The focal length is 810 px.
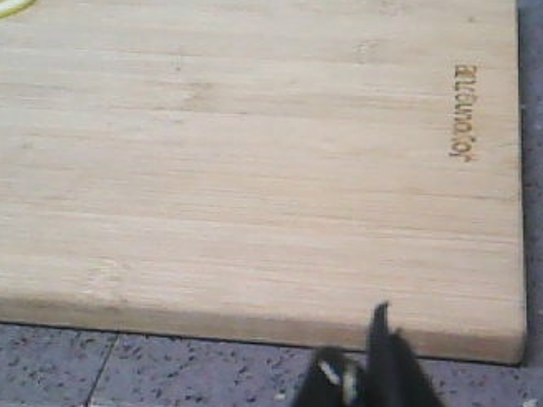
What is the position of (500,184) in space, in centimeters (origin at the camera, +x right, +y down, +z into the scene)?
(8.9, -0.7, 30.9)

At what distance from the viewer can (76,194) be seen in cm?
32.8

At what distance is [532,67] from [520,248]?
0.15 meters

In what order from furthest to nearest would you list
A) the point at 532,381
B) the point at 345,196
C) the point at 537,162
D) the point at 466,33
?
the point at 466,33 → the point at 537,162 → the point at 345,196 → the point at 532,381

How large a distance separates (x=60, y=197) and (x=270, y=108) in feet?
0.32

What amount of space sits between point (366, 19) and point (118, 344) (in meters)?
0.21

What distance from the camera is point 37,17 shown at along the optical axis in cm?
43.7

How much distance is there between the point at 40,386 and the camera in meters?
0.28

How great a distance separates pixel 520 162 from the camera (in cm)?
31.9

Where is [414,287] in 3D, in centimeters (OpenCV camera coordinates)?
(4.9, 2.9, 27.5)

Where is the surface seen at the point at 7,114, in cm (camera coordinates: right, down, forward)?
(-11.6, -3.9, 37.3)

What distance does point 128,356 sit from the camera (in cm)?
28.7

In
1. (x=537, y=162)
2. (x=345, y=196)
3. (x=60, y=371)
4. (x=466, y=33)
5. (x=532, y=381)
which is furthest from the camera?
(x=466, y=33)

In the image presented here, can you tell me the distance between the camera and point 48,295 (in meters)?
0.29

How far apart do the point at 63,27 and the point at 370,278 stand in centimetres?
23.3

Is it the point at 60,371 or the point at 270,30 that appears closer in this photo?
the point at 60,371

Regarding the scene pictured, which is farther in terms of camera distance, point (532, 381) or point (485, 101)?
point (485, 101)

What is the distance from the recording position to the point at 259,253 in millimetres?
294

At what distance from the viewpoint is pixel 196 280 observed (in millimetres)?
288

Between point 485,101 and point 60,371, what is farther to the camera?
point 485,101

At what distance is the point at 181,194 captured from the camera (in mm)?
322

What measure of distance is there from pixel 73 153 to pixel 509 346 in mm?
193

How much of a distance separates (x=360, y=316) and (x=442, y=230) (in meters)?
0.05
